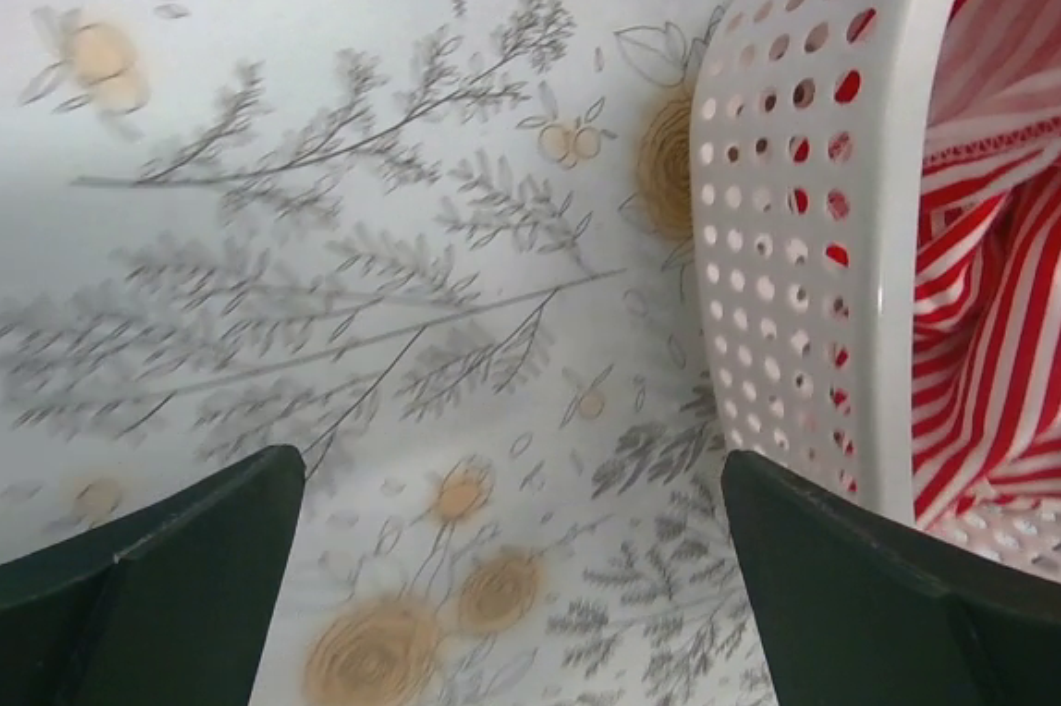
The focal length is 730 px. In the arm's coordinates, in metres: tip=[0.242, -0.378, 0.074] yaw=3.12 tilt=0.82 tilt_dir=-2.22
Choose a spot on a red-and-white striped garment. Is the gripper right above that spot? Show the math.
Red-and-white striped garment: at (1019, 291)
Going straight down, the gripper lands at: (410, 408)
Offset right in the image ≈ 0.180 m
Offset up in the image ≈ 0.026 m
Image right, in the arm's axes = (cos(yaw), sin(yaw)) = (cos(3.12), sin(3.12)) = (-1.000, 0.022)
Image up, in the arm's axes = (-sin(yaw), cos(yaw)) = (-0.022, -1.000)
Move = offset right · image right + offset up · image up = 0.180 · (-1.000, 0.022) + 0.026 · (-0.022, -1.000) = (-0.181, -0.022) m
New position = tip + move = (0.242, -0.378) + (-0.181, -0.022) = (0.061, -0.400) m
Length of the move = √((-0.181)² + (-0.022)²) = 0.182 m
Lined up (within 0.02 m)? 0.182 ≥ 0.02, so no
